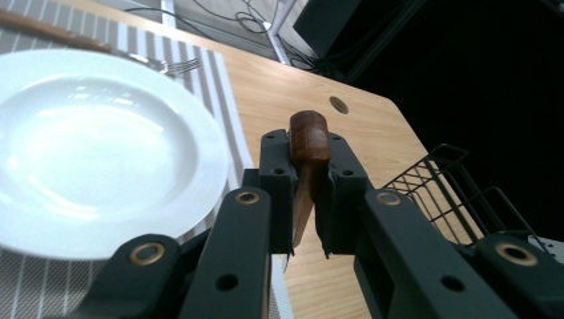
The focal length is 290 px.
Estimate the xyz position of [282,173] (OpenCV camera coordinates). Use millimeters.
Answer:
(0, 4, 85)

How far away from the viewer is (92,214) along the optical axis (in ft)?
0.730

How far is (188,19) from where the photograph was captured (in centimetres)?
172.0

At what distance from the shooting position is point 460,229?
52.9cm

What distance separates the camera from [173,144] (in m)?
0.299

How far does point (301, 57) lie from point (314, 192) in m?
2.225

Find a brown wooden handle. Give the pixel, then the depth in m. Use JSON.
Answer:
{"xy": [307, 136], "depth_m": 0.092}

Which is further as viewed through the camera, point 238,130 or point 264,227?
point 238,130

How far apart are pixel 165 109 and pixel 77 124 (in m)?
0.079

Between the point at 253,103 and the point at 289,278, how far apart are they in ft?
0.852

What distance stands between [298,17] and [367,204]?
2373 millimetres

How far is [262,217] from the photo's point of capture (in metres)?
0.068

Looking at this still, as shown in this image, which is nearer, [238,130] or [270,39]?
[238,130]

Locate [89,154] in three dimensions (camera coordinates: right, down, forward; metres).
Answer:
(-0.169, -0.004, 0.253)

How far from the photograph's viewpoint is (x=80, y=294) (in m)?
0.198

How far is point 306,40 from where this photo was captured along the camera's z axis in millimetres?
2127

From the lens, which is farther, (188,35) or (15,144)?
(188,35)

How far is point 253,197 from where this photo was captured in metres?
0.076
